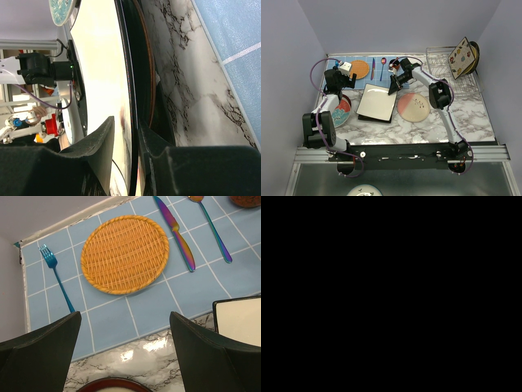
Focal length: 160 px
Question: Let me know the depth of the orange woven mat at (124, 253). Give it in metres.
Answer: 0.326 meters

Question: Which lies at a shorter distance from the camera: the surface at (129, 270) or the blue fork at (55, 273)?
Answer: the surface at (129, 270)

Question: Estimate depth: the knife at (176, 231). Give it in metres.
Answer: 0.323 meters

